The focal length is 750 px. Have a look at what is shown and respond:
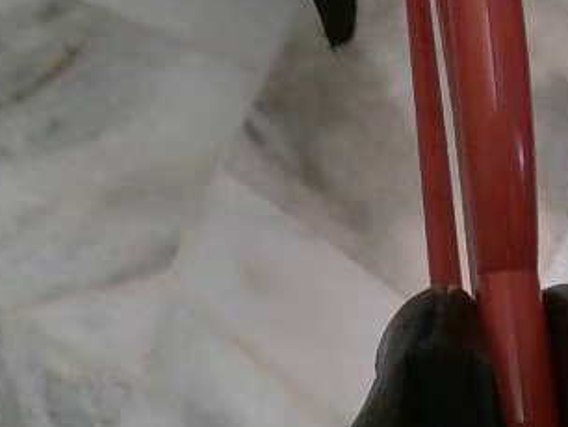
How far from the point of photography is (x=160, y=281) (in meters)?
0.724

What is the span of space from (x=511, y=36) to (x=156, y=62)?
0.725m

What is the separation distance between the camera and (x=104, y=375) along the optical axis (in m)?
0.719

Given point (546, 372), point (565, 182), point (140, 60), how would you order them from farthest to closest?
1. point (140, 60)
2. point (565, 182)
3. point (546, 372)

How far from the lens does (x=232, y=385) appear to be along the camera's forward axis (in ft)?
2.237

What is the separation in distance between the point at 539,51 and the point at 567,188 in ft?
0.434

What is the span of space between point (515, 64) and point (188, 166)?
673 mm

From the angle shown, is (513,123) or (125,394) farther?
(125,394)

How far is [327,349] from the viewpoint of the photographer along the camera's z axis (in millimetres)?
665

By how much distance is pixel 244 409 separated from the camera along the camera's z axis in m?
0.674

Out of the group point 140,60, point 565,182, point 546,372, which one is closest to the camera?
point 546,372

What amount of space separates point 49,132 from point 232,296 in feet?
0.854

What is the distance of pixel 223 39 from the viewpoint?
2.503ft

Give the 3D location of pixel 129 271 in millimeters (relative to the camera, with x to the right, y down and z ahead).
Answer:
(-144, 57, 735)

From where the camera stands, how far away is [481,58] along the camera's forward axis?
0.263ft

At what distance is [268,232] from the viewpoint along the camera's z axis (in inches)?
27.76

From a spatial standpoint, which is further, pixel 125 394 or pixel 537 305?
pixel 125 394

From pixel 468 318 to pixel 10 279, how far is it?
2.470ft

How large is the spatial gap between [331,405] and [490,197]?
0.601 m

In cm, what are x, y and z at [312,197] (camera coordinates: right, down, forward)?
(2.8, -1.3, 70.0)

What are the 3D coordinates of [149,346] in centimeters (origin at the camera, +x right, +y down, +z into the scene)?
(-12.3, 12.5, 71.3)

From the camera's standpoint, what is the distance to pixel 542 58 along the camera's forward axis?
0.672m
